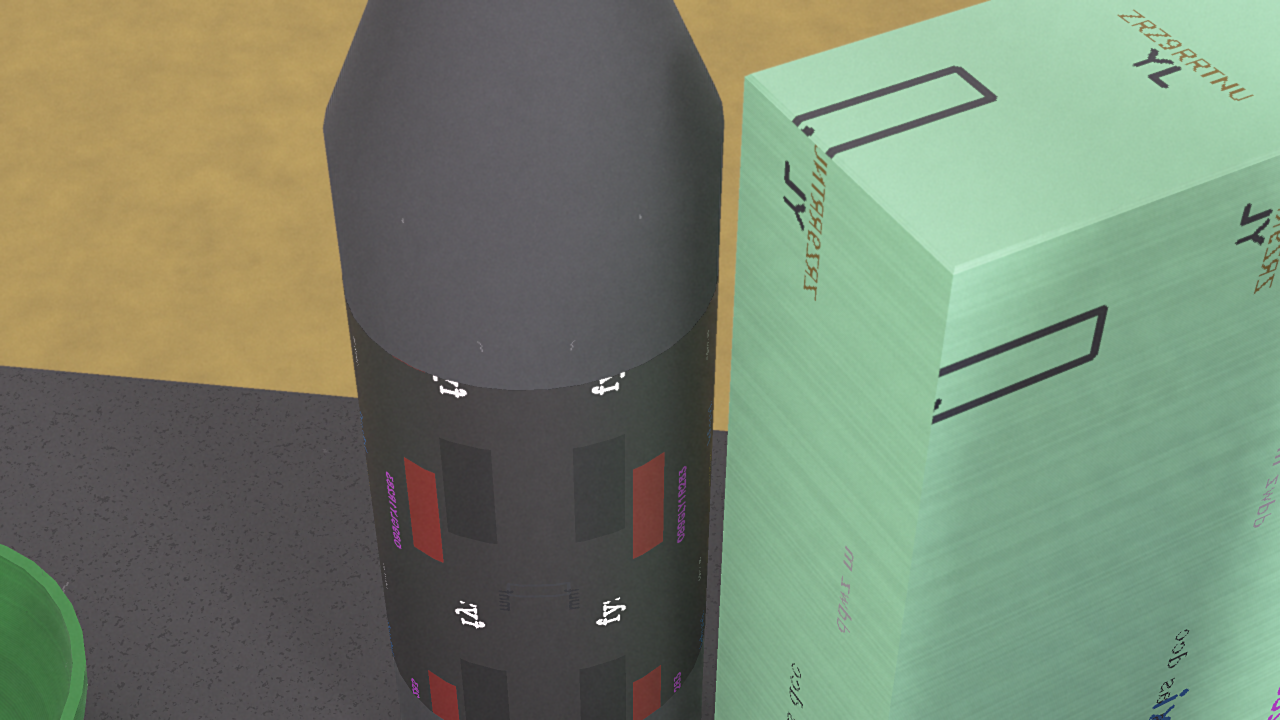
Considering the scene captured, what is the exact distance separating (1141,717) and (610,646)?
0.115 metres

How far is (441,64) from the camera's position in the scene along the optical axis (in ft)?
1.058

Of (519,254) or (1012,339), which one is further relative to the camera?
(519,254)

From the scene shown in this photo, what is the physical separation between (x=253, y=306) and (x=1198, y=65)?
178.3 cm

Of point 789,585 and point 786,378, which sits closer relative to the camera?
point 786,378

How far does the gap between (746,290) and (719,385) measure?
5.227 feet

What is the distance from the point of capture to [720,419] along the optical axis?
1.898m

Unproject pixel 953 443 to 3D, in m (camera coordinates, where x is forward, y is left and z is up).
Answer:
(0.305, -0.051, -0.014)

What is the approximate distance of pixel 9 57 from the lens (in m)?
2.390

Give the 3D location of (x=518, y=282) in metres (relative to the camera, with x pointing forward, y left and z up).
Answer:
(0.336, 0.022, 0.014)

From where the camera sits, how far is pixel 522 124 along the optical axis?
12.73 inches

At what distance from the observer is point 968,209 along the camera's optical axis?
0.289 metres

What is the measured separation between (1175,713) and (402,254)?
0.652 ft

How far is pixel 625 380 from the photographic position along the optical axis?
0.359m

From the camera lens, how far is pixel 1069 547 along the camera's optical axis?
34.3 centimetres

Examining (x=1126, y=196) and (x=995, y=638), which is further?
(x=995, y=638)

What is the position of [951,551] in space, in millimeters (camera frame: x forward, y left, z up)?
(324, -54, -33)

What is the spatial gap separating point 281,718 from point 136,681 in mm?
41

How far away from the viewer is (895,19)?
2462 mm

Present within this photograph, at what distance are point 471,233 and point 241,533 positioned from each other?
0.228m

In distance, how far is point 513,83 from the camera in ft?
1.053

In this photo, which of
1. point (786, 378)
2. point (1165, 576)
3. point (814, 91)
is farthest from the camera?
point (1165, 576)

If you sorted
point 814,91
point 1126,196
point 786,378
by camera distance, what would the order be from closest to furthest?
point 1126,196
point 814,91
point 786,378
